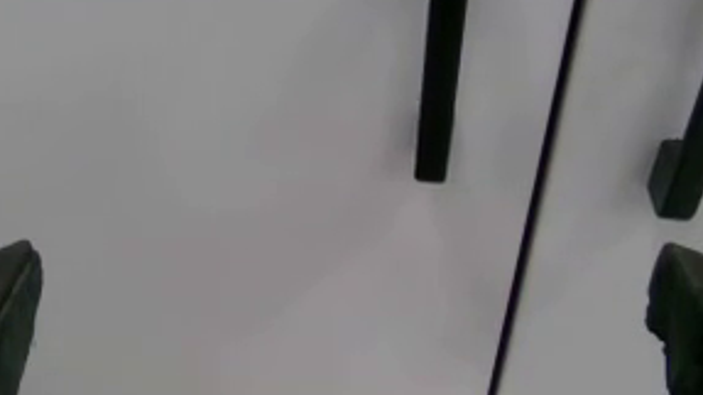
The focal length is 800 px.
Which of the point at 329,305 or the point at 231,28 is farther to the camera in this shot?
the point at 329,305

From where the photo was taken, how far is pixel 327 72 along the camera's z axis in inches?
11.07

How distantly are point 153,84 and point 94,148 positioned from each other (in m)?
0.040

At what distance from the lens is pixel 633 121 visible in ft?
0.918

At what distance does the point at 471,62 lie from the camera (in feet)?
0.896

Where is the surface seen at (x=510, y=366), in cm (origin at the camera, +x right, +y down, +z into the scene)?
(6.8, 7.4, 34.7)

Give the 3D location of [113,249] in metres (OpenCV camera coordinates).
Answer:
(-0.102, 0.022, 0.336)

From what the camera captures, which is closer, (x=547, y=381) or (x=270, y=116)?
(x=270, y=116)

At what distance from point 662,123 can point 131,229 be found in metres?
0.205

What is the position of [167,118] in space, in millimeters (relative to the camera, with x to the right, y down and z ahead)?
(-69, -28, 298)

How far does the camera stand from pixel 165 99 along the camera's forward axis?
294mm

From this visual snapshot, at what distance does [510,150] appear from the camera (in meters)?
0.290

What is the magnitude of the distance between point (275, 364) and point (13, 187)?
13.8 centimetres

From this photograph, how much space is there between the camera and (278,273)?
1.093ft

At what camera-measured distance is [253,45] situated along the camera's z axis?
27.9cm

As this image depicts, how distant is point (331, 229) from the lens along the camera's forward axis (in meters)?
0.318

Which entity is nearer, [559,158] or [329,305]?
[559,158]

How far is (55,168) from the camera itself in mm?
317

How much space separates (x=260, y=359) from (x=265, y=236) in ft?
0.232

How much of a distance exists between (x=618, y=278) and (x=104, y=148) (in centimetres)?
20.5

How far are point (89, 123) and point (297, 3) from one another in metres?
0.095
